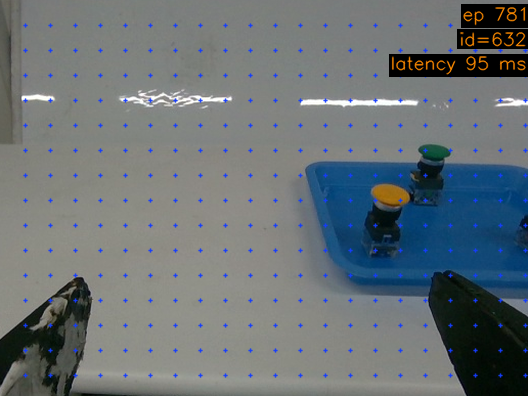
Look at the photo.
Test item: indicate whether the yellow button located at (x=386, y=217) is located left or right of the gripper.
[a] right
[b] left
a
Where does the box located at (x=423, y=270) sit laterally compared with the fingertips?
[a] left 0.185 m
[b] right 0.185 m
b
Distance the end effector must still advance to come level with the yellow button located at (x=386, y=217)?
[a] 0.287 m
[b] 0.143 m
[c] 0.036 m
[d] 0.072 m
a
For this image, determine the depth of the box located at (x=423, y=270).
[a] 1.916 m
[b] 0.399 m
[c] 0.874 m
b
